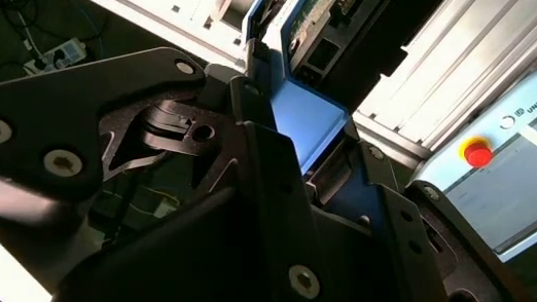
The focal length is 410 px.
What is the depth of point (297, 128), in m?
0.13
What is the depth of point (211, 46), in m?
0.48
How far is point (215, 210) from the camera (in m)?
0.08
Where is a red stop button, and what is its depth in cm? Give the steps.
Position in the image: (478, 155)
Endpoints: (467, 162), (488, 147)
Apparent size = √((488 − 467)² + (162 − 147)²) = 26 px
Real size ≈ 2.9 cm
Depth = focal length × real size / apparent size = 410 × 2.9 / 26 = 45.7 cm
